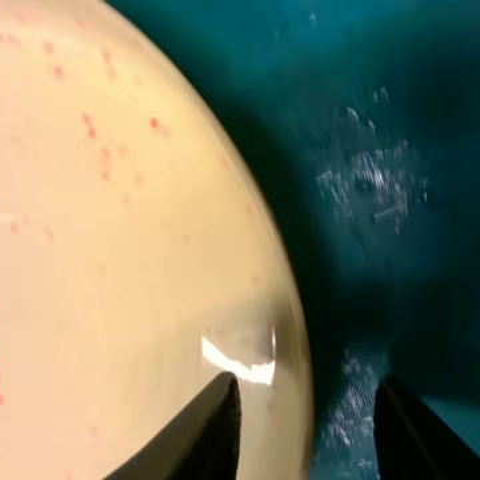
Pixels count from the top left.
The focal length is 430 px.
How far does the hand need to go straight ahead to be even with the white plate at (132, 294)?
2.3 cm

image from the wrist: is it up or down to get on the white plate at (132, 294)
up

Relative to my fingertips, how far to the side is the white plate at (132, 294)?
left: 4.5 cm

